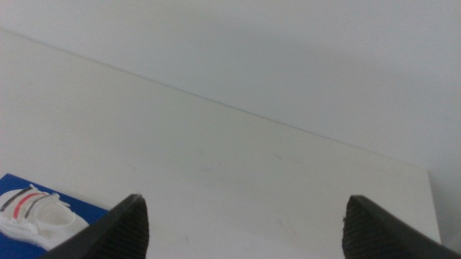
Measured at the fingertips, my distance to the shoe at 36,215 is 33.0 centimetres.
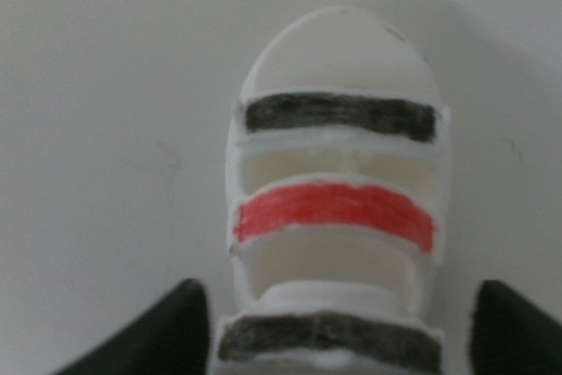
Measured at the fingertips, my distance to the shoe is 3.7 centimetres.
